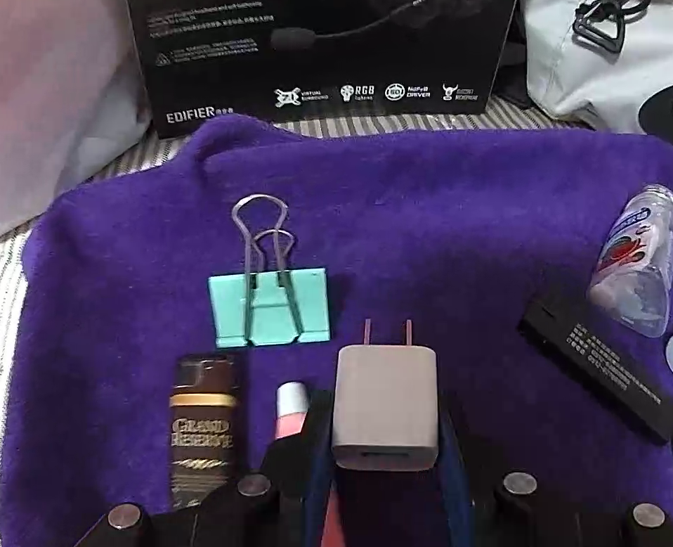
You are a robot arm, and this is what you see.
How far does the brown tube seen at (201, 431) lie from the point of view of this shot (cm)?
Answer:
12.6
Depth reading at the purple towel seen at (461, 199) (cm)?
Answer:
19.1
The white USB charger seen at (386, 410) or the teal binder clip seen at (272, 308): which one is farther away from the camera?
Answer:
teal binder clip
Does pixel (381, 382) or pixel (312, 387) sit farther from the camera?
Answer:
pixel (312, 387)
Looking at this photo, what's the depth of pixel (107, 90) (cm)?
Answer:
19.5
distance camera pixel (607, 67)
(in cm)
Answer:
19.9
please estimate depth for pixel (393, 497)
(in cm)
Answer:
12.3
